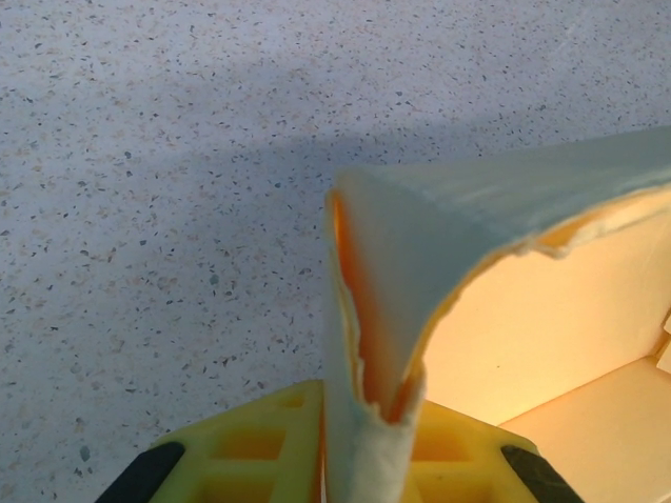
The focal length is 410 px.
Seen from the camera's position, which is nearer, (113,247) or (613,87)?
(113,247)

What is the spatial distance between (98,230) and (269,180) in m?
0.088

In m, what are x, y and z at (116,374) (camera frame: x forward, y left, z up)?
(0.172, 0.093, -0.052)

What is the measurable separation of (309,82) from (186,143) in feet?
0.288

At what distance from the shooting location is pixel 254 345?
188mm

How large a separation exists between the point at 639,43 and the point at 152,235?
0.420 meters

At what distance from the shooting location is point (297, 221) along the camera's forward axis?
0.218m

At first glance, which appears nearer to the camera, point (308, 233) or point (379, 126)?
point (308, 233)

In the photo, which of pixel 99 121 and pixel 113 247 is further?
pixel 99 121

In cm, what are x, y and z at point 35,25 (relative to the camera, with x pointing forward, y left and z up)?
(23.7, 17.5, 13.2)

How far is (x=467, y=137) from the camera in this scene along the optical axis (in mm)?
266

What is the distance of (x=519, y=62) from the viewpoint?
0.308 m

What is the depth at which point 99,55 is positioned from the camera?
23.7cm

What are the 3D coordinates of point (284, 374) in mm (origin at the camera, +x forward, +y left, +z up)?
(186, 23, -56)

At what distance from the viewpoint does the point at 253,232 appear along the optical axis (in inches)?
8.30

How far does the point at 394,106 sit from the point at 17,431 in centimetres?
25.4

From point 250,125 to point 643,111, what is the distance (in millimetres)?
299

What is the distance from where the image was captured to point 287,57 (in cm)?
26.5

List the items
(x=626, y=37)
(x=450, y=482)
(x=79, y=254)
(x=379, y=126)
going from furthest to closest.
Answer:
(x=626, y=37) → (x=379, y=126) → (x=79, y=254) → (x=450, y=482)

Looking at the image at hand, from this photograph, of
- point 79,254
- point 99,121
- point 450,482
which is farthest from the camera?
point 99,121

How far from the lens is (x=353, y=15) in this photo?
0.294 meters

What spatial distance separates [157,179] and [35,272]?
0.229 feet

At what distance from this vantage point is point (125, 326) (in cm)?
18.1
